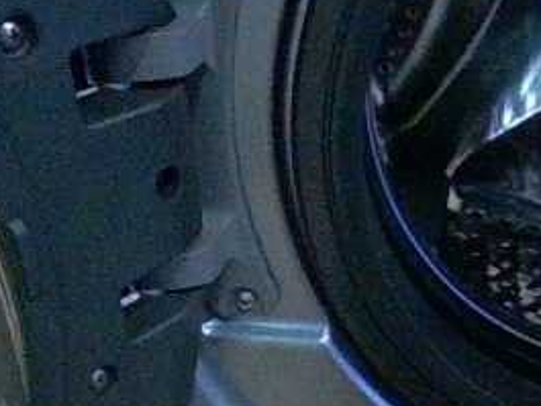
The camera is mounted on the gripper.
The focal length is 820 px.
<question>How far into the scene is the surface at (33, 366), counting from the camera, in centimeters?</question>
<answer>26.3 cm</answer>
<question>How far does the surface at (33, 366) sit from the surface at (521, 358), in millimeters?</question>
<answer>254 mm</answer>
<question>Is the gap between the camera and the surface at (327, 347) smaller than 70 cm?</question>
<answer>yes</answer>
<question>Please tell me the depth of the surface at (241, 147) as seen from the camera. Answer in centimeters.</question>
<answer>32.5 cm</answer>
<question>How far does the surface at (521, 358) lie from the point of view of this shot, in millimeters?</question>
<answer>411 mm</answer>
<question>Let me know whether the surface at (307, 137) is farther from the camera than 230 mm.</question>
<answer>yes</answer>
